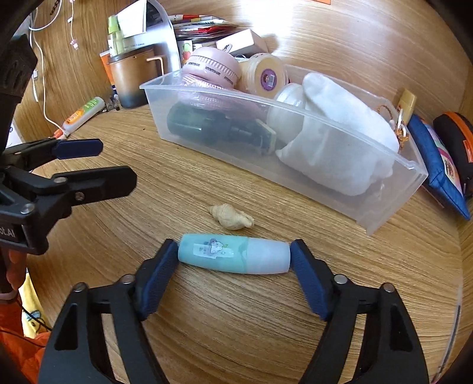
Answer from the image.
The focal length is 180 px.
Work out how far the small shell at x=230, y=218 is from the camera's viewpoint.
about 12.3cm
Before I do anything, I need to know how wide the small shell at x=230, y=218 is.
about 1.5cm
